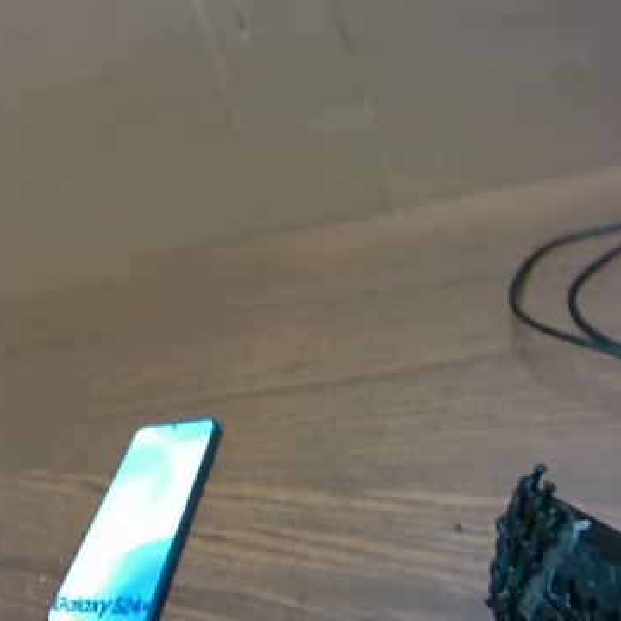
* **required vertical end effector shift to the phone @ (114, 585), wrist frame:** 219 mm down
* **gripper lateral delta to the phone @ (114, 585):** 73 mm to the left
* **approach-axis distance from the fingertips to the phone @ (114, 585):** 162 mm
